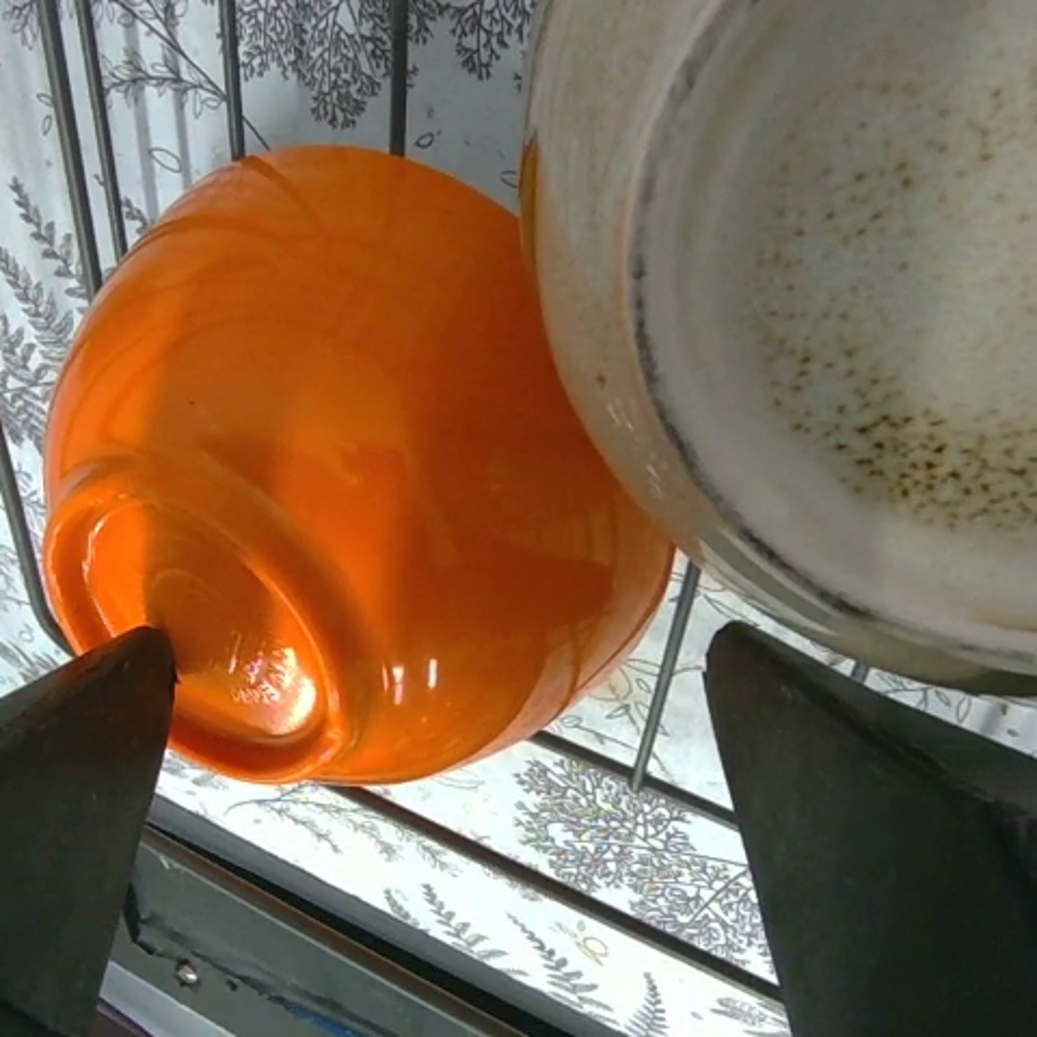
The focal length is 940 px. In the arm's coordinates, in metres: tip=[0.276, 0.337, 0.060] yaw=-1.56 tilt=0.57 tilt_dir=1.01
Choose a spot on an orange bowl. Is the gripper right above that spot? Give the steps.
Orange bowl: at (338, 502)
Going straight down, the gripper lands at: (440, 643)
Gap right in the picture: about -0.007 m
Gap up in the picture: about 0.032 m
Picture right, in the arm's axes = (cos(yaw), sin(yaw)) = (cos(-1.56), sin(-1.56)) = (0.011, -1.000)
Picture up, in the arm's axes = (-sin(yaw), cos(yaw)) = (1.000, 0.011)
Move = gap right * picture right + gap up * picture up = -0.007 * (0.011, -1.000) + 0.032 * (1.000, 0.011) = (0.032, 0.007) m
Target = tip + move = (0.276, 0.337) + (0.032, 0.007) = (0.308, 0.344) m
Length of the move = sqrt(0.032^2 + 0.007^2) = 0.033 m
Lined up (within 0.02 m)? 0.033 >= 0.02, so no
